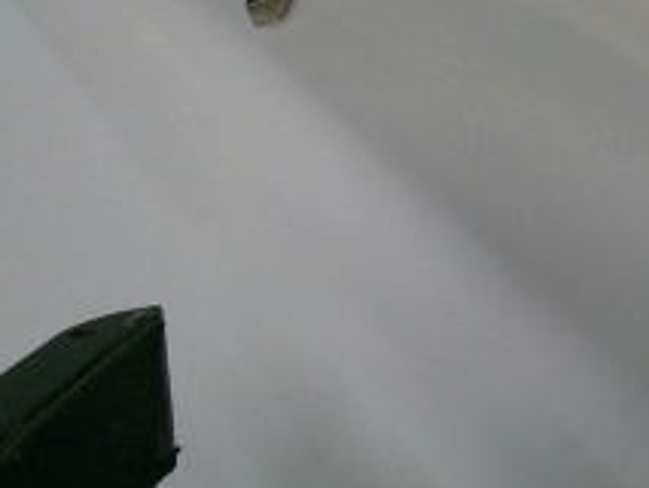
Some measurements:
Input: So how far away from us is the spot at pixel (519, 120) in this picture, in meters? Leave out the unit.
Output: 0.181
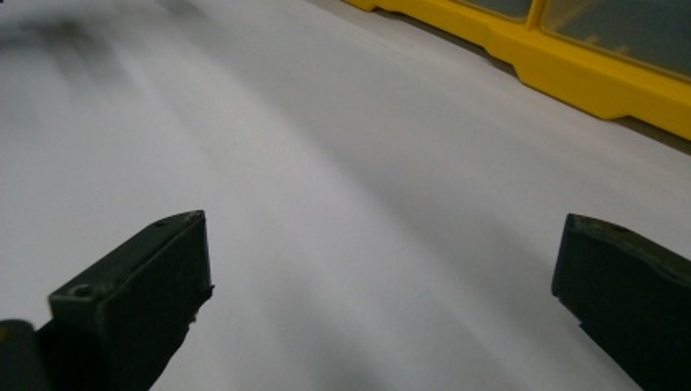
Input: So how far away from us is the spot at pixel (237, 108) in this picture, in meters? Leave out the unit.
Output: 0.223
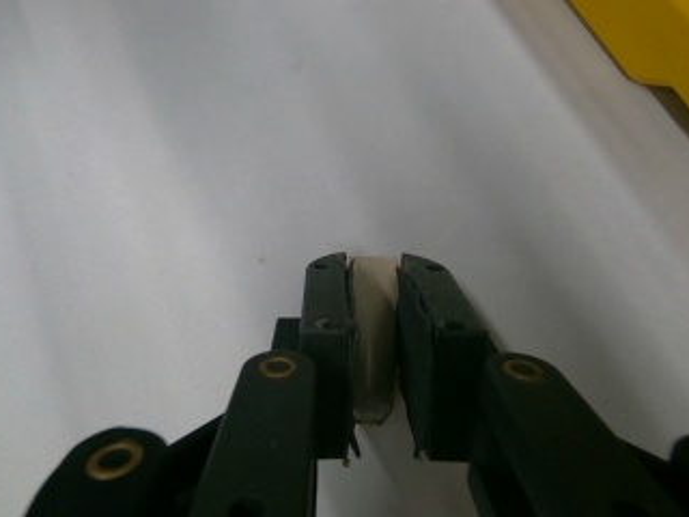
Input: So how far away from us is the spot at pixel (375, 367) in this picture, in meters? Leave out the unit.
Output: 0.088
